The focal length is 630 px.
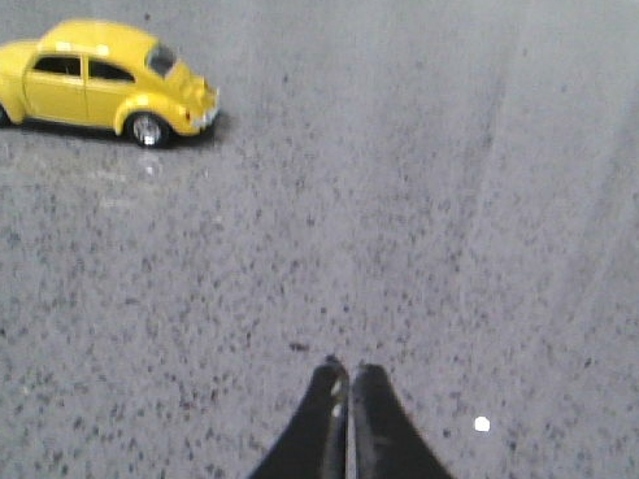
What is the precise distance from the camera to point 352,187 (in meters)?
0.271

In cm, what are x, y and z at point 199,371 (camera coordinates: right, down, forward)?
(-3.4, 3.7, 18.2)

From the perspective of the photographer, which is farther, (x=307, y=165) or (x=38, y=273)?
(x=307, y=165)

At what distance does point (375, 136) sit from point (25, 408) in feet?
0.659

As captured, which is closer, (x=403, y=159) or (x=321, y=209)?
(x=321, y=209)

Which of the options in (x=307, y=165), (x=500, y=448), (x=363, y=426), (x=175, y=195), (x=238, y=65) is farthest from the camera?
(x=238, y=65)

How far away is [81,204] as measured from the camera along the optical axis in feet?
0.803

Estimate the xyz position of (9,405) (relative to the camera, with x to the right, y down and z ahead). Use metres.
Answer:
(-0.079, 0.042, 0.168)

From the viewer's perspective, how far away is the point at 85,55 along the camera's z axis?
0.268 metres

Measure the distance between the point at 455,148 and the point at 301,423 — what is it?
241mm

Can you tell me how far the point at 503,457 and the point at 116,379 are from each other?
10.6cm

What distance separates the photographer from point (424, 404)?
17.8 cm

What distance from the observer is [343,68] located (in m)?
0.384

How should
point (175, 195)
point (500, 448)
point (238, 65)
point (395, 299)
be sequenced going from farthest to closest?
point (238, 65)
point (175, 195)
point (395, 299)
point (500, 448)

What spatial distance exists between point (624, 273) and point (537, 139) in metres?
0.111

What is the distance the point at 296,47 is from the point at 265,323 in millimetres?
255

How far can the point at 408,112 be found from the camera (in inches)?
13.36

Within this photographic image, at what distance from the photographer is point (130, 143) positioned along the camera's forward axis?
0.286 meters

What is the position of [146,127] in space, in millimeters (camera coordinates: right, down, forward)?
(-74, -48, 278)

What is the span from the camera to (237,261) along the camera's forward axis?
0.224m

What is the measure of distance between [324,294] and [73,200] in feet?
0.346

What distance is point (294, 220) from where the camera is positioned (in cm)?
24.8

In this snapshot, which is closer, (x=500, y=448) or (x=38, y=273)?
(x=500, y=448)
